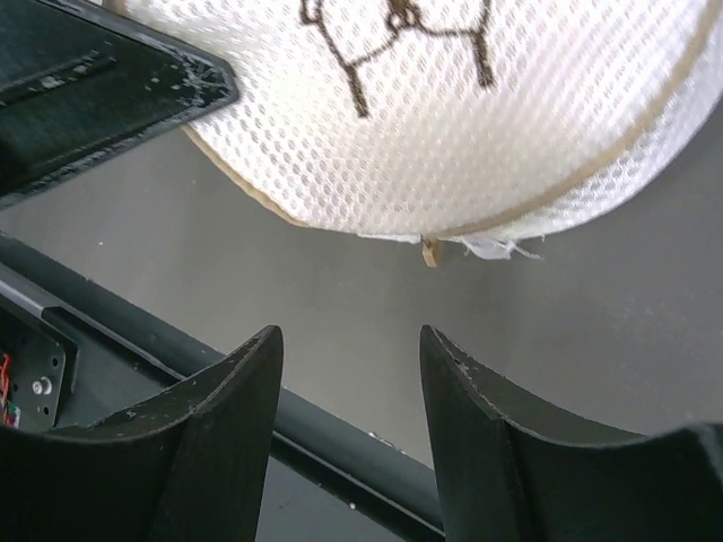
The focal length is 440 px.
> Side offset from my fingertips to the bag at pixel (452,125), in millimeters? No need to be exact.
right 32
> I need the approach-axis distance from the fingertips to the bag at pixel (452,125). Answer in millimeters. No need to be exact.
41
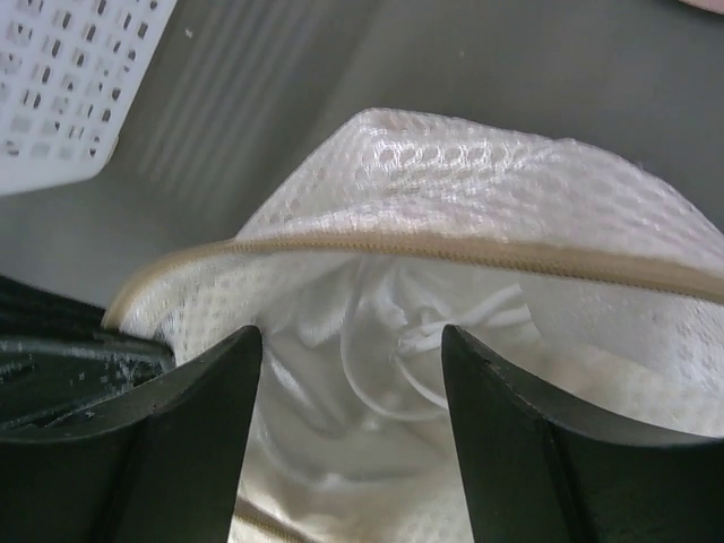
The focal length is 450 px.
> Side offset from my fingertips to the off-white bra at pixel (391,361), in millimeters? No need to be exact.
right 16
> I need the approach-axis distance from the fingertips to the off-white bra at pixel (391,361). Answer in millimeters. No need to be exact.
6
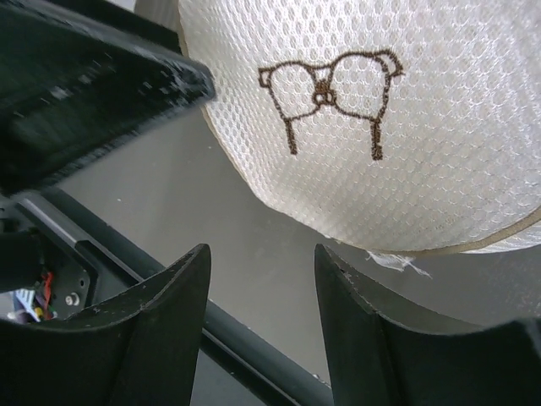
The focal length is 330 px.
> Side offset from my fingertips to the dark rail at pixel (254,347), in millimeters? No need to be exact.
left 8
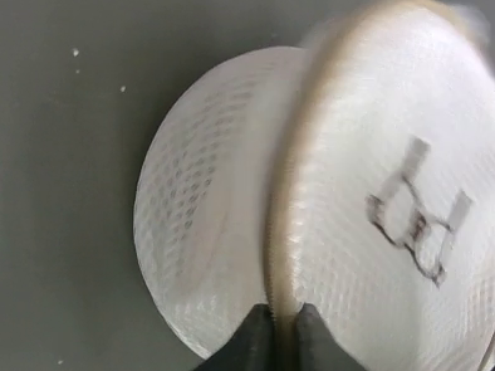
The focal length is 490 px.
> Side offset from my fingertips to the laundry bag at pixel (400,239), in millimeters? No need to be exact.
right 43
